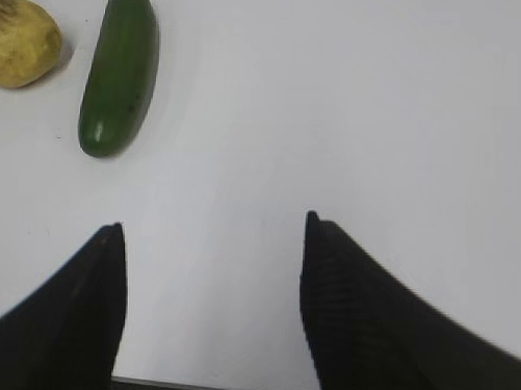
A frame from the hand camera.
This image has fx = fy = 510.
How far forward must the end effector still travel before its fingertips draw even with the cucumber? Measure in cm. 28.8 cm
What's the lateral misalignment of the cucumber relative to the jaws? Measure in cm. left by 6.8 cm
